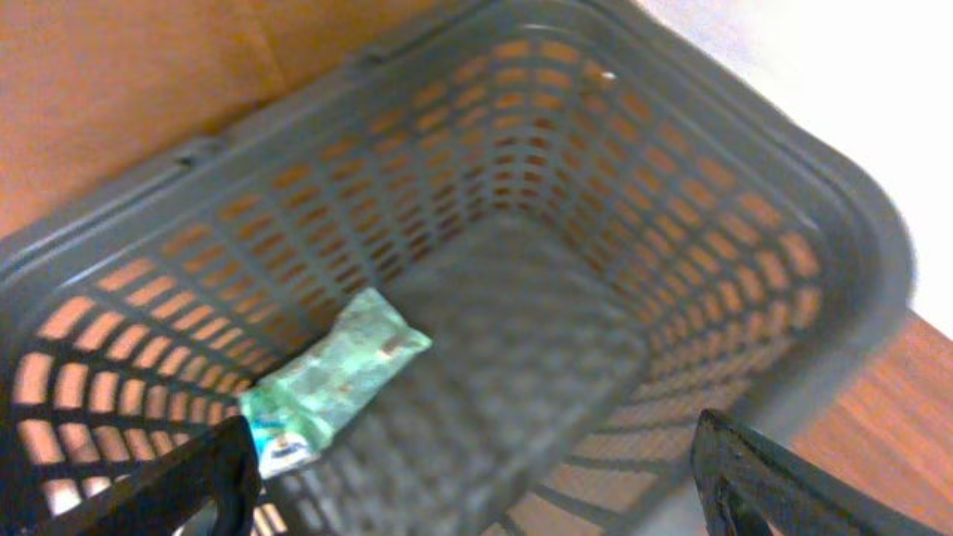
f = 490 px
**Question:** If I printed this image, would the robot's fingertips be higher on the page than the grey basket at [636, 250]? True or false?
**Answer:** false

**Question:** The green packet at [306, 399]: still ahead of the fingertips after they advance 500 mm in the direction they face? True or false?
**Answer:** false

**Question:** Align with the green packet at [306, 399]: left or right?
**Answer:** left

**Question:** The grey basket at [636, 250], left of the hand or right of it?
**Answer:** right

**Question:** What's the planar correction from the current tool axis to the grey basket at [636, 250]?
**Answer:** right by 137 mm, down by 97 mm

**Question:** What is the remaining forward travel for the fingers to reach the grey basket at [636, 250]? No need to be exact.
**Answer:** 311 mm

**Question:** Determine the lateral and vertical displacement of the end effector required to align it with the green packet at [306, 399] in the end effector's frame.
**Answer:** left by 148 mm, down by 212 mm

